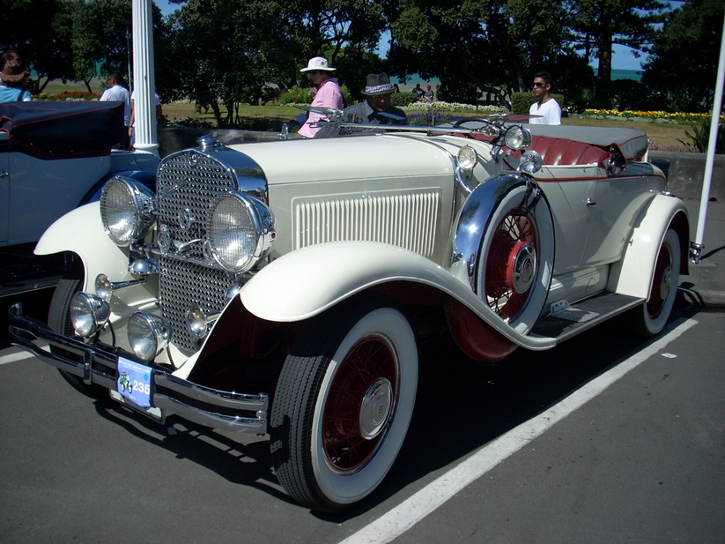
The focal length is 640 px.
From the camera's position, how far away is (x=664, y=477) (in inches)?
115

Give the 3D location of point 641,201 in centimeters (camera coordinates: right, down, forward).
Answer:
(201, -51, 460)

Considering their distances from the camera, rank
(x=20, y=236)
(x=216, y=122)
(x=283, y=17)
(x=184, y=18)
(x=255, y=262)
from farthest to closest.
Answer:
1. (x=283, y=17)
2. (x=184, y=18)
3. (x=216, y=122)
4. (x=20, y=236)
5. (x=255, y=262)

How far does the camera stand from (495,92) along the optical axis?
34.3 m

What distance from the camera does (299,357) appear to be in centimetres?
234

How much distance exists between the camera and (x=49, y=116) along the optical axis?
4.72 metres

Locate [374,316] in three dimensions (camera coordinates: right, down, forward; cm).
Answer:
(5, 17, 250)

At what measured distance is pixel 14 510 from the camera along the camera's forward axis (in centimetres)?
252

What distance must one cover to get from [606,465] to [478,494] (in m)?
0.71

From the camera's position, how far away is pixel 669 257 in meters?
4.90

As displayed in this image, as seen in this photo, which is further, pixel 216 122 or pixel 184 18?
pixel 184 18

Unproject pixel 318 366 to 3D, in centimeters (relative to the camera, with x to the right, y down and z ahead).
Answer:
(-16, 34, 230)

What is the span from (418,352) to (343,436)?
1.78 feet

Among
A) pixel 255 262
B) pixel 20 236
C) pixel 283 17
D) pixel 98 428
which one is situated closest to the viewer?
pixel 255 262

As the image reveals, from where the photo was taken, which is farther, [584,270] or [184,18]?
[184,18]

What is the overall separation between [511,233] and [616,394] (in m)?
1.18

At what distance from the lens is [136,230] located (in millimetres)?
3033

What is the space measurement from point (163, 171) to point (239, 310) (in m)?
0.80

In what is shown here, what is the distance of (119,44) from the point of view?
77.3 ft

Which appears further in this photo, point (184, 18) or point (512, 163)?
point (184, 18)

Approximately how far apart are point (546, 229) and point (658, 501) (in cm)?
154

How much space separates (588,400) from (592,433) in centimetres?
42

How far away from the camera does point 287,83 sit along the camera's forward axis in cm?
1357
